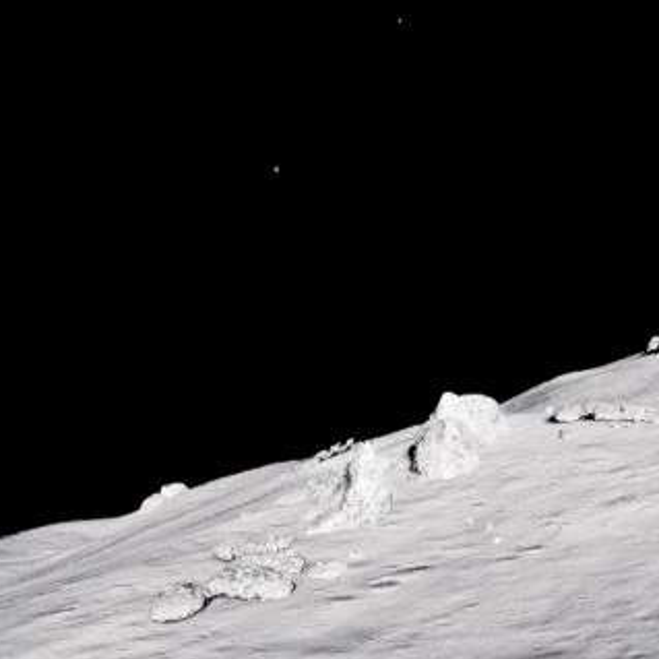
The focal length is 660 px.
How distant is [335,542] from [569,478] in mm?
8086

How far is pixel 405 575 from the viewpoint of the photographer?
658 inches

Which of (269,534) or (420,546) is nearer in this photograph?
(420,546)

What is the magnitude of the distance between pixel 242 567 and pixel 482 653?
7908 mm

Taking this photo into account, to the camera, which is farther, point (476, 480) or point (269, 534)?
point (476, 480)

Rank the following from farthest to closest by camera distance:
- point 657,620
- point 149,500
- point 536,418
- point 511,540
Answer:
point 149,500
point 536,418
point 511,540
point 657,620

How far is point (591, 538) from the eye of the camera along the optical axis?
1662 centimetres

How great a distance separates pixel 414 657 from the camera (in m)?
11.9

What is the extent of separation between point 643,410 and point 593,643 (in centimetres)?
1974

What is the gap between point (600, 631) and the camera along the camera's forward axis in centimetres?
1124

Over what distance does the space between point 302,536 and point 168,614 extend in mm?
6651

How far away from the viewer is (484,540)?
1850cm

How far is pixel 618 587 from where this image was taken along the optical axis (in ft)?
42.6

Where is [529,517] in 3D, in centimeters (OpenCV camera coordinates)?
(610, 569, 1927)

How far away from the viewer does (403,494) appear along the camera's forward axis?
2390 cm

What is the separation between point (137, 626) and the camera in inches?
647

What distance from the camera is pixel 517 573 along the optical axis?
15.2 m

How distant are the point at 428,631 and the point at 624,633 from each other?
3.82 metres

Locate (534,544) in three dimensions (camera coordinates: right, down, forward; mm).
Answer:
(5548, 5796, 17200)

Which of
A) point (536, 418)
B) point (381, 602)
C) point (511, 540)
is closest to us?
point (381, 602)

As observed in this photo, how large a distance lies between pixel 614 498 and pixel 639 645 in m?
9.22

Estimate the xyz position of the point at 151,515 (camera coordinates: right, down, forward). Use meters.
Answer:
(-17.77, 19.85, 76.95)
